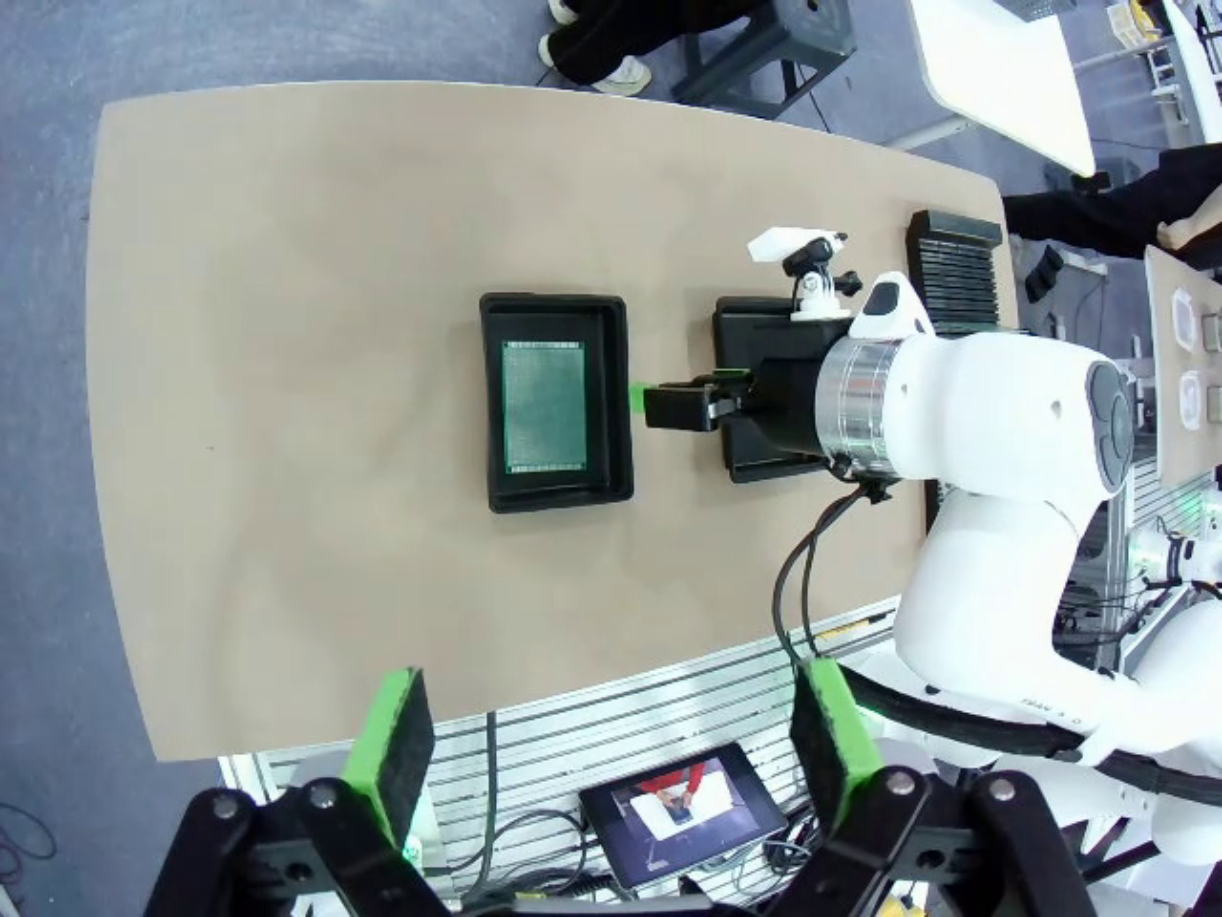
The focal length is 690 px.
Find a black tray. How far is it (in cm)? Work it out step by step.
Pixel: (548, 344)
Opposite edges: (553, 294), (561, 506)
Apparent span = √((561 − 553)² + (506 − 294)²) = 212 px
Actual span ≈ 19.1 cm
Distance = focal length × actual span / apparent span = 690 × 19.1 / 212 = 62.2 cm
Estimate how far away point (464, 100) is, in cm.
57.6
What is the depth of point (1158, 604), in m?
1.55
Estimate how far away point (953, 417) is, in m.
0.34
